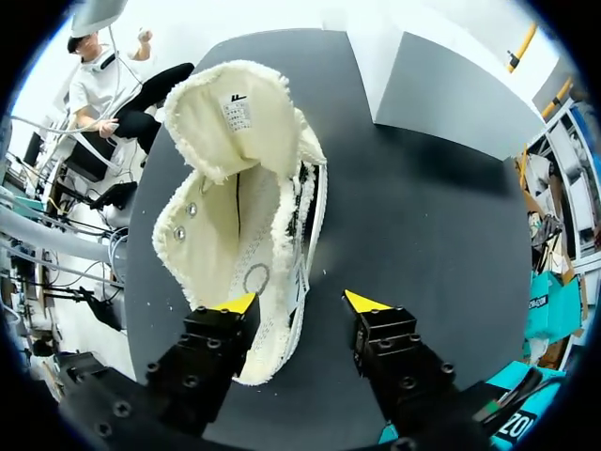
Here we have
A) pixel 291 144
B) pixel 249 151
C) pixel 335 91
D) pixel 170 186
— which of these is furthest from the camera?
pixel 335 91

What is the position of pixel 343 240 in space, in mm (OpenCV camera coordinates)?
(40, 16, 191)

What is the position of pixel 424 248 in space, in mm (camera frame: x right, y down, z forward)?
(134, 27, 185)

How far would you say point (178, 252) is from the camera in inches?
4.11

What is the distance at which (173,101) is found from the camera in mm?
78

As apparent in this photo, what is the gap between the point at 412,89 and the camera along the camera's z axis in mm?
156

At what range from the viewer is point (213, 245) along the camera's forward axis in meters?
0.145

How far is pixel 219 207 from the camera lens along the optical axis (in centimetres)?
15.3

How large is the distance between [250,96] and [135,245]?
24.9 centimetres

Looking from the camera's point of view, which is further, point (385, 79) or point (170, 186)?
point (170, 186)

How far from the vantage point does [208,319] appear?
0.242 feet

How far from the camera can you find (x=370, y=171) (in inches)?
8.22

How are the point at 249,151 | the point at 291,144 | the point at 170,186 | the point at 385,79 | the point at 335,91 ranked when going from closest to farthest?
the point at 291,144 → the point at 249,151 → the point at 385,79 → the point at 170,186 → the point at 335,91

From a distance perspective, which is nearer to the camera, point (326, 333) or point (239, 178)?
point (326, 333)

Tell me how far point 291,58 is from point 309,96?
0.445 feet

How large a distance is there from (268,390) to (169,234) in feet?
0.608

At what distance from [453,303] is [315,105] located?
307mm

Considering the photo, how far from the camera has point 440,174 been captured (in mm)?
206

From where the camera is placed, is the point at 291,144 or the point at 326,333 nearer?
the point at 291,144

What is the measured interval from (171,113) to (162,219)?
0.062 meters

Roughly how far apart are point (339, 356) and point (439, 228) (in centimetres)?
17.7

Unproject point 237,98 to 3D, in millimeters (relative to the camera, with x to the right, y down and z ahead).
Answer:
(-41, -79, 101)

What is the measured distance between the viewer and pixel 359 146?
0.218m
